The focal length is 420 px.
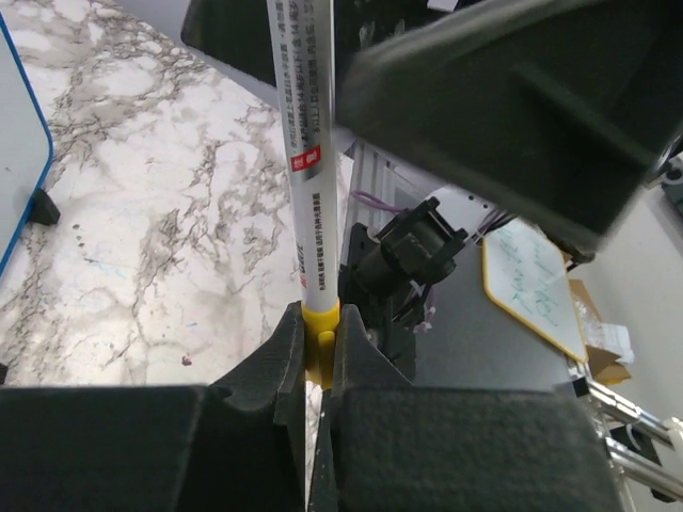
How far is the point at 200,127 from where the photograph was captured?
0.538 meters

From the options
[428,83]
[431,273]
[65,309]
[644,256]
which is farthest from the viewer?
[644,256]

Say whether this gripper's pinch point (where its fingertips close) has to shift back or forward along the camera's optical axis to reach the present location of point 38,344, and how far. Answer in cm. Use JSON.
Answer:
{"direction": "forward", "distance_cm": 15.5}

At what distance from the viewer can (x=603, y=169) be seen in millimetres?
96

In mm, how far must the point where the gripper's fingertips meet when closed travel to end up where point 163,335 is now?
266

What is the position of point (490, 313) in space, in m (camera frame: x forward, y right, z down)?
(0.713, 0.248, 0.089)

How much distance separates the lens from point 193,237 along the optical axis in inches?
17.28

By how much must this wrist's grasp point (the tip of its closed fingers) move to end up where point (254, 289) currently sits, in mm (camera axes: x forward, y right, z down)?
(300, -90, 12)

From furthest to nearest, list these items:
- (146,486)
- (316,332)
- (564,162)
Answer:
(316,332) > (564,162) > (146,486)

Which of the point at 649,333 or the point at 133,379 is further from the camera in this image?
the point at 649,333

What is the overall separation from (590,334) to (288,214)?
1.237 meters

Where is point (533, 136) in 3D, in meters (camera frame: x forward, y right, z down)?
(0.082, 0.037, -0.025)

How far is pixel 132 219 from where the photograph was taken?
406 mm

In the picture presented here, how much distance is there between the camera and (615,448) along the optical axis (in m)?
0.669

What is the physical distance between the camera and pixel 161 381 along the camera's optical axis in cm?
34.1

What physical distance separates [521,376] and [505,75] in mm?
681

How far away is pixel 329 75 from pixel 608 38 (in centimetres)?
5.6

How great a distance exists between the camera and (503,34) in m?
0.066

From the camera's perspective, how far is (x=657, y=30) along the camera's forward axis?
0.291ft

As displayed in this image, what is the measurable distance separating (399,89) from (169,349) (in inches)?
13.90

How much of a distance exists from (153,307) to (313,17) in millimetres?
356

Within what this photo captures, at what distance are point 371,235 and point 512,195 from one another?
0.537 meters

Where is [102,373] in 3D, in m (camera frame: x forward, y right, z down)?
(0.318, -0.186, 0.086)

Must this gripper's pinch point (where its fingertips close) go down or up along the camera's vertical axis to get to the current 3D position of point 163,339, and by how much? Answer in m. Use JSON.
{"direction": "down", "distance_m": 0.049}

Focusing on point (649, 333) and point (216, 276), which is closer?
point (216, 276)

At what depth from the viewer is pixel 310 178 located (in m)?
0.085

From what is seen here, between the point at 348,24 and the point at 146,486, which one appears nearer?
the point at 146,486
